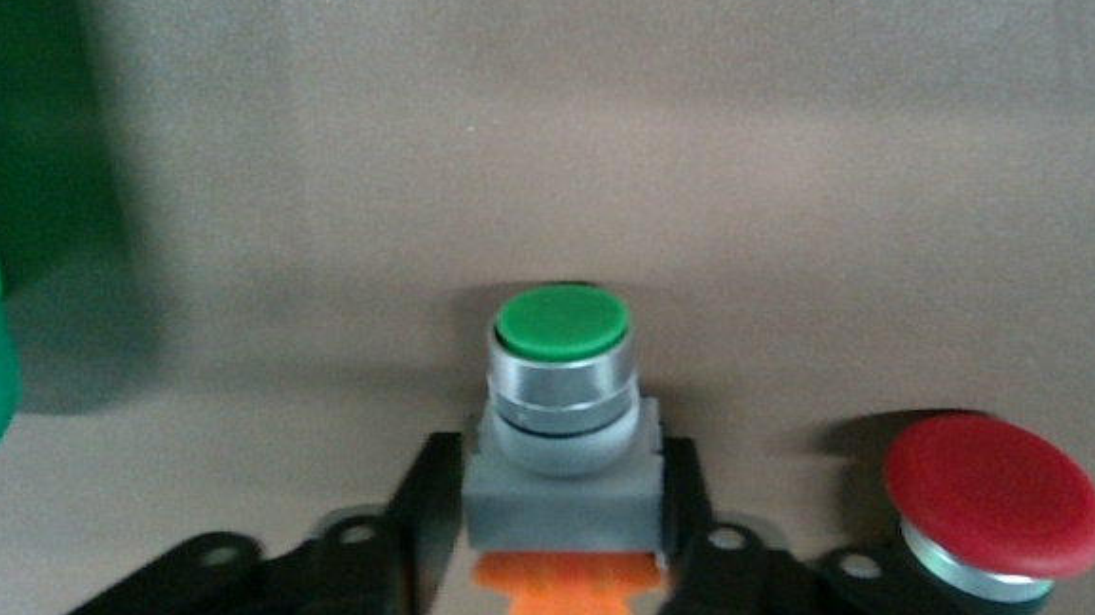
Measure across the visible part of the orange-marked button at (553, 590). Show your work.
Real size ≈ 3.0 cm
Edge pixels: (490, 590), (649, 590)
Size in the image = 649 - 490 = 159 px
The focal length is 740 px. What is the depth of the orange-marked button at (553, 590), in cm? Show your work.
Distance = focal length · real size / size in the image = 740 · 3.0 / 159 = 14.0 cm
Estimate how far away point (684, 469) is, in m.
0.14
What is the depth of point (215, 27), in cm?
12.6
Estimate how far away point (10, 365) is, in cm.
12.6
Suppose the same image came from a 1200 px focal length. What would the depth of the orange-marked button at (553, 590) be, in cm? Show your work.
Distance = focal length · real size / size in the image = 1200 · 3.0 / 159 = 22.6 cm
